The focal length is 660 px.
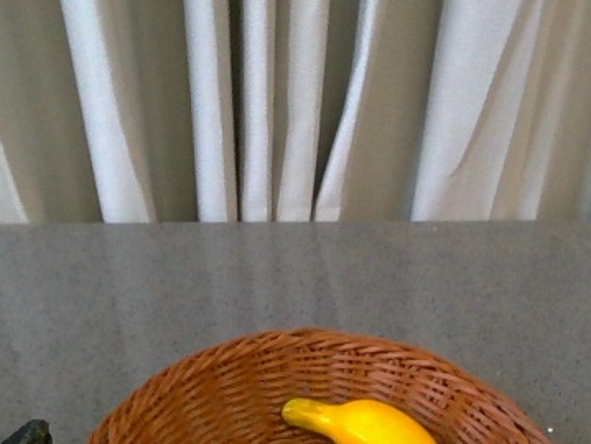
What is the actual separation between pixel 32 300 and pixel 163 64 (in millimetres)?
250

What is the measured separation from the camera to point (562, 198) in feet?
2.245

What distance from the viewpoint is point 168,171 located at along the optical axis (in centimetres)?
67.7

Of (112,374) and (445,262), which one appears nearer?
(112,374)

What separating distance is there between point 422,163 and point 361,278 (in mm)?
143

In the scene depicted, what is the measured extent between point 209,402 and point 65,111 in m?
0.405

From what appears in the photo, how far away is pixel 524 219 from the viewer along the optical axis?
674 millimetres

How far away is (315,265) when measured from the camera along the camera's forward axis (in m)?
0.595

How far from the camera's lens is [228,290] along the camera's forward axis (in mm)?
558

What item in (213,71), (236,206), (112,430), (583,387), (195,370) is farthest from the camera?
(236,206)

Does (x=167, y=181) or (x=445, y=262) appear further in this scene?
(x=167, y=181)

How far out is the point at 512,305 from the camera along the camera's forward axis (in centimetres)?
53.7

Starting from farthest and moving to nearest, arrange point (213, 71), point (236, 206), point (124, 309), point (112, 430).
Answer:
1. point (236, 206)
2. point (213, 71)
3. point (124, 309)
4. point (112, 430)

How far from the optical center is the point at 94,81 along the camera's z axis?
602 mm

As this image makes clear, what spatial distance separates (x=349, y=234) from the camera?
650 millimetres

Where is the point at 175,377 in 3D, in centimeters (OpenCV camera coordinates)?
(-6.7, 8.7, 35.8)

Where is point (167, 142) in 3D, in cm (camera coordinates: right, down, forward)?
(-12.9, -7.9, 66.6)

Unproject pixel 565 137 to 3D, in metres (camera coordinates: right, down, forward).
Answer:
(0.259, -0.080, 0.650)

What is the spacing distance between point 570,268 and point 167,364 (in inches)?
14.28

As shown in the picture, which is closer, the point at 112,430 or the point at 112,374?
the point at 112,430

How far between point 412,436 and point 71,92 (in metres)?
0.484

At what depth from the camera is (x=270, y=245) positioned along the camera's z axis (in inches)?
24.68

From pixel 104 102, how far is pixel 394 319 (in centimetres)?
32.9
